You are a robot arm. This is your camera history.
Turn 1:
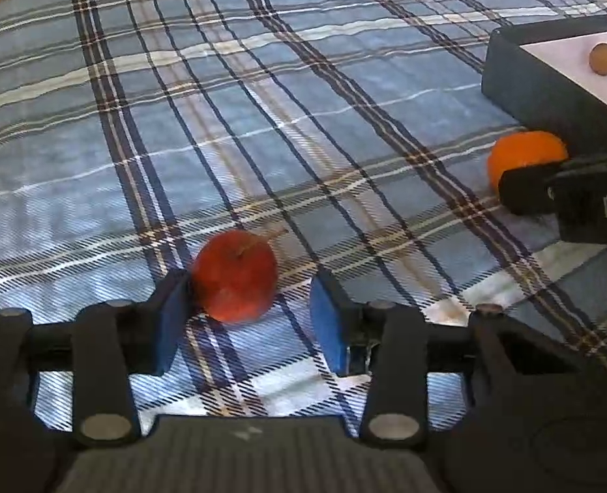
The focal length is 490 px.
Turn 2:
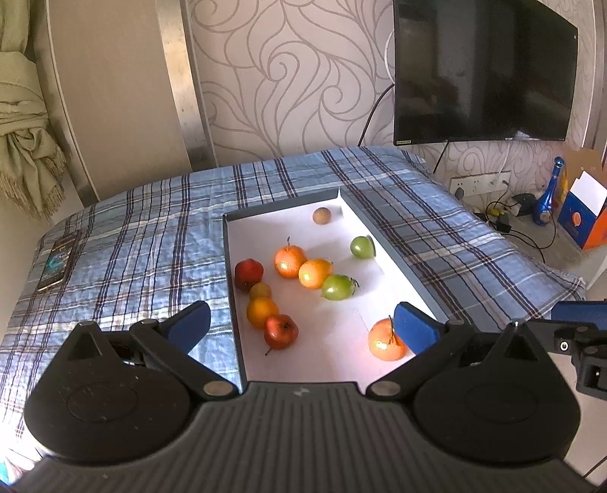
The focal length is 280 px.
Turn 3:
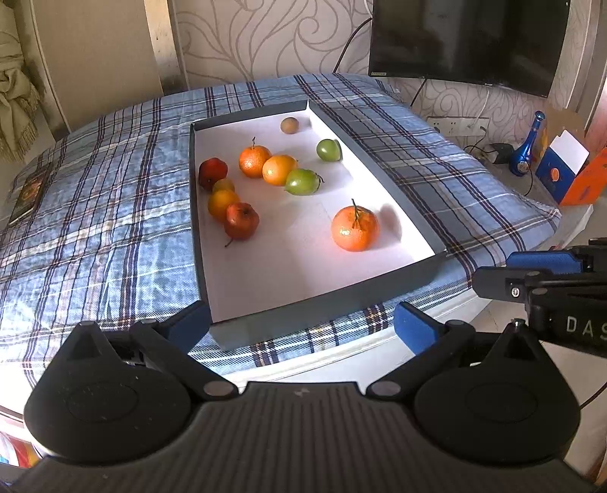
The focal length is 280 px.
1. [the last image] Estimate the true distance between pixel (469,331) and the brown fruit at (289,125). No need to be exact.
355 millimeters
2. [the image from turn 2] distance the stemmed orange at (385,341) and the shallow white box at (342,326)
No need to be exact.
57 millimeters
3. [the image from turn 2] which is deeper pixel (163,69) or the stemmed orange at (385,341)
pixel (163,69)
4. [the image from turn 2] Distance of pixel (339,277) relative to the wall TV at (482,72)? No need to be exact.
741 millimeters
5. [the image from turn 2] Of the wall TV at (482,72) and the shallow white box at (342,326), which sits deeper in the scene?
the wall TV
